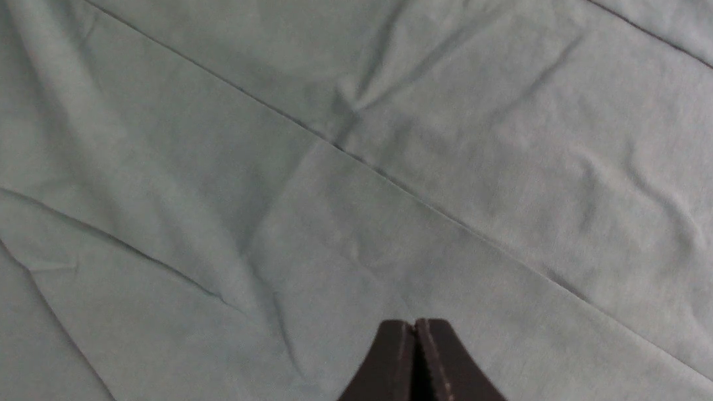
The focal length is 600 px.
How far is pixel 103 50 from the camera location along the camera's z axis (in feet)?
1.142

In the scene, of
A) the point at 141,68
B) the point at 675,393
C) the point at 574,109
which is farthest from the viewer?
the point at 141,68

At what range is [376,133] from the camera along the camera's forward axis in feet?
1.073

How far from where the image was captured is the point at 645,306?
29.8 centimetres

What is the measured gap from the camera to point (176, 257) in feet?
1.069

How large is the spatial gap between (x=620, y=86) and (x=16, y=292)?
34.4 cm

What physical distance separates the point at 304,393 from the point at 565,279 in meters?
0.147

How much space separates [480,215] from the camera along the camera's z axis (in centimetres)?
31.5

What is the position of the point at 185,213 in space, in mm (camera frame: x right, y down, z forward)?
(-92, 7, 329)

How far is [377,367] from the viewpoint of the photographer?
93 millimetres

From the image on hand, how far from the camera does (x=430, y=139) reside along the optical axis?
324mm

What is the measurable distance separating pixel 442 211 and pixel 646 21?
0.511 feet

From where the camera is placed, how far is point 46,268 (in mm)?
332

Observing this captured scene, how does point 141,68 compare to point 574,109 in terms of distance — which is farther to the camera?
point 141,68

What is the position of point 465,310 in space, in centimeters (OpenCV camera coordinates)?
(5.6, 5.7, 30.6)

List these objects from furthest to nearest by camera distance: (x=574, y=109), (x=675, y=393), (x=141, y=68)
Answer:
(x=141, y=68) → (x=574, y=109) → (x=675, y=393)

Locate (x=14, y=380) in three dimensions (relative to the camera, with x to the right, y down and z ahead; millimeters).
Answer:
(-179, 95, 325)

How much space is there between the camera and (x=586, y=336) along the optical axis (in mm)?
298

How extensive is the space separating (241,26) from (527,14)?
16.0 cm

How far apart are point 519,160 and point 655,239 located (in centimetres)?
8.1

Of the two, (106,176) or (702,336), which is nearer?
(702,336)

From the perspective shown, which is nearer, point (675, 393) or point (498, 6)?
point (675, 393)

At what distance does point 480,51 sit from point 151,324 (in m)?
0.230
